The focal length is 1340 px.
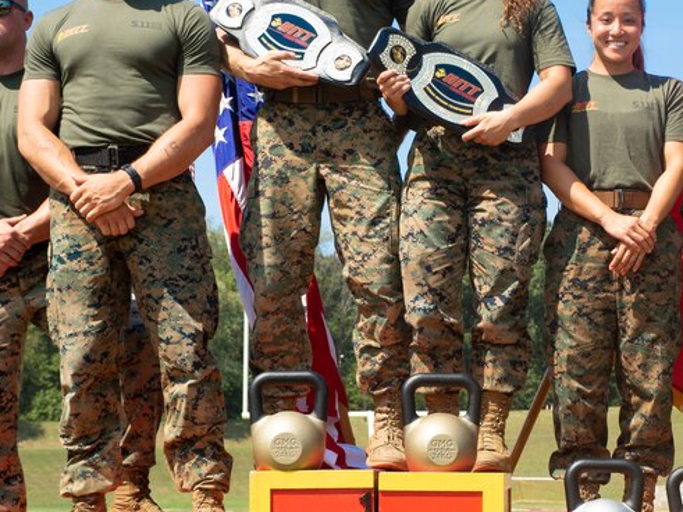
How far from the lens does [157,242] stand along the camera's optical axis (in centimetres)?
537

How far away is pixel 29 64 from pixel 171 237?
3.15 ft

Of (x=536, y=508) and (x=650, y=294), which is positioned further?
(x=536, y=508)

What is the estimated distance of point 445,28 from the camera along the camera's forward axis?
5.68 m

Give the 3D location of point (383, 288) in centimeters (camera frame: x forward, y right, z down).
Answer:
(542, 17, 13)

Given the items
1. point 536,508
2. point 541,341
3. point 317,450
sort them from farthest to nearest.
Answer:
point 536,508 → point 541,341 → point 317,450

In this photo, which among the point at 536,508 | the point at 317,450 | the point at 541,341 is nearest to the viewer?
the point at 317,450

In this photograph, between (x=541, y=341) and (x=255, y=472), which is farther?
(x=541, y=341)

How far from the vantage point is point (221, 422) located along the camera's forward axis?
547 centimetres

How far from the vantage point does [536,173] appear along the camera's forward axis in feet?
18.5

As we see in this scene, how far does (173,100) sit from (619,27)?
6.55 ft

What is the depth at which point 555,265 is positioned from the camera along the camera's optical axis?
5.75 m

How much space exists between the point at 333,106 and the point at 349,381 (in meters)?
49.4

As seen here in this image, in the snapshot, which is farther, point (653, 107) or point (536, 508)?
point (536, 508)

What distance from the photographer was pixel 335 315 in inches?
2213

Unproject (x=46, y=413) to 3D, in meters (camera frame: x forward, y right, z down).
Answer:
(63.25, -13.51, 7.26)

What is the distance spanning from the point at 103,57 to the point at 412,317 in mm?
1619

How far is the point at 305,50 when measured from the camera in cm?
538

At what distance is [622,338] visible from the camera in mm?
5667

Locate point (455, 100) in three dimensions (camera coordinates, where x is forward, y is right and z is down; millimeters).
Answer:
(5359, 459, -625)

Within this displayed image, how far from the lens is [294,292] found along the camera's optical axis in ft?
18.4

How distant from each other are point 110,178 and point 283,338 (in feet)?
3.26

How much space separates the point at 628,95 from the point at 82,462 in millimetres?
2775
